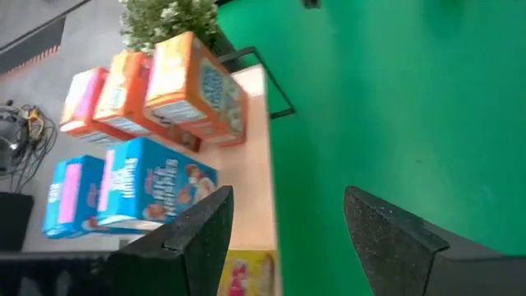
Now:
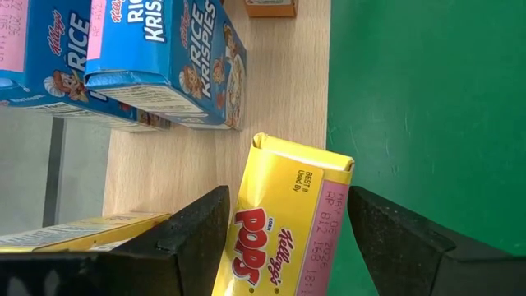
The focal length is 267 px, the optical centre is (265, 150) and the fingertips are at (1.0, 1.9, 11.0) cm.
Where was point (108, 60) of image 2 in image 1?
[107, 210]
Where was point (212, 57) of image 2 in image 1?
[177, 189]
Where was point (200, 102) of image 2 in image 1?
[163, 221]
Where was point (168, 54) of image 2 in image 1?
[135, 203]
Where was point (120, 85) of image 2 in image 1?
[114, 222]
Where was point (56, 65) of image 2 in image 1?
[89, 212]
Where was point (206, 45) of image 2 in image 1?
[170, 184]
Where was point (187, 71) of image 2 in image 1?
[151, 207]
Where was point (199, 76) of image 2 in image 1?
[162, 206]
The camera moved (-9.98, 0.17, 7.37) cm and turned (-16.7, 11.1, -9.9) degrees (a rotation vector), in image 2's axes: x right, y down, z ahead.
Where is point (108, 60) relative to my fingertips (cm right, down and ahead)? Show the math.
In image 1: (107, 210)
Lens distortion: small
Corrected for the turn = (107, 210) rotated by (16.7, -11.1, 9.9) degrees = (26, 97)
Shift in x = 26 - 108 = -82 px
Pixels from centre = 26 - 265 = -239 px
Depth = (focal length · move right - pixels from centre · move ahead) / shift = (267 · (-9.98) - (-239) · 7.37) / (-82) = (-2664.66 - (-1761.43)) / (-82) = -903.23 / (-82) = 11.0 cm
Right of the camera = (x - centre x) · depth / focal length = (108 - 265) · 11.0 / 267 = -6.5 cm
Down from the camera = (y - centre y) · depth / focal length = (60 - 150) · 11.0 / 267 = -3.7 cm
Offset = (right, down, depth) - fingertips = (-6.5, -3.7, 11.0) - (1.0, 1.9, 11.0) = (-7.5, -5.6, 0.0) cm
Would closing now pinch that exact spot? no
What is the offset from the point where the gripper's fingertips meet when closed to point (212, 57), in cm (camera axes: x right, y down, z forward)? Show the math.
In image 1: (177, 189)
Lens distortion: small
Corrected for the turn = (177, 189) rotated by (16.7, -11.1, 9.9) degrees = (115, 88)
Shift in x = 115 - 212 = -97 px
Pixels from centre = 115 - 265 = -150 px
Depth = (focal length · move right - pixels from centre · move ahead) / shift = (267 · (-9.98) - (-150) · 7.37) / (-97) = (-2664.66 - (-1105.5)) / (-97) = -1559.16 / (-97) = 16.1 cm
Right of the camera = (x - centre x) · depth / focal length = (212 - 265) · 16.1 / 267 = -3.2 cm
Down from the camera = (y - centre y) · depth / focal length = (57 - 150) · 16.1 / 267 = -5.6 cm
Offset = (right, down, depth) - fingertips = (-3.2, -5.6, 16.1) - (1.0, 1.9, 11.0) = (-4.2, -7.5, 5.1) cm
Would closing now pinch that exact spot? no
